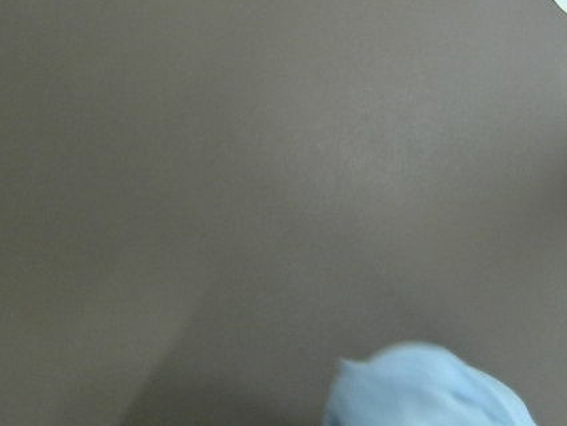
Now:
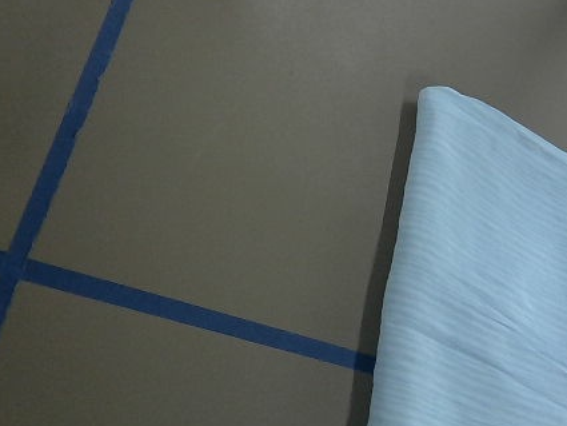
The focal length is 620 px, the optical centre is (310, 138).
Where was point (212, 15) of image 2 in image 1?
out of view
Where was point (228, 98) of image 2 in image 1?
out of view
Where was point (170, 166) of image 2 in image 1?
out of view
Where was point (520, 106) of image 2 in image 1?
[459, 338]
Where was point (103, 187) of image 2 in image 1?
out of view
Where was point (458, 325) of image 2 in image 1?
out of view
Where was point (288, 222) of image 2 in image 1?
out of view
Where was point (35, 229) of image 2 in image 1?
out of view
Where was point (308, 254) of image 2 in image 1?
out of view
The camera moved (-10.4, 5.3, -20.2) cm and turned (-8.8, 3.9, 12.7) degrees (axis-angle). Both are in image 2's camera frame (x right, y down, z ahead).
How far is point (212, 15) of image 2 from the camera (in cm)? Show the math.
Match in image 1: out of view, so can't triangulate
Depth by eye ~ 36.0 cm
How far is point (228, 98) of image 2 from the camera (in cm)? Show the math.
Match in image 1: out of view, so can't triangulate
Depth by eye ~ 35.3 cm
